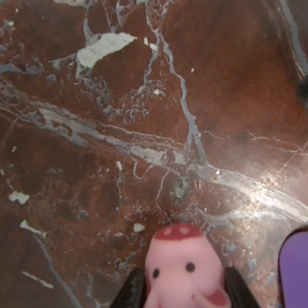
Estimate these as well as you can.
pixel [278, 288] depth (from camera) ... 116 mm
pixel [7, 259] depth (from camera) ... 129 mm
the marble floor at [57, 87] z distance from camera ... 122 mm
pixel [270, 262] depth ... 116 mm
depth reading for pixel [81, 264] ... 125 mm
viewer distance to pixel [66, 130] ... 123 mm
pixel [222, 22] depth (from camera) ... 113 mm
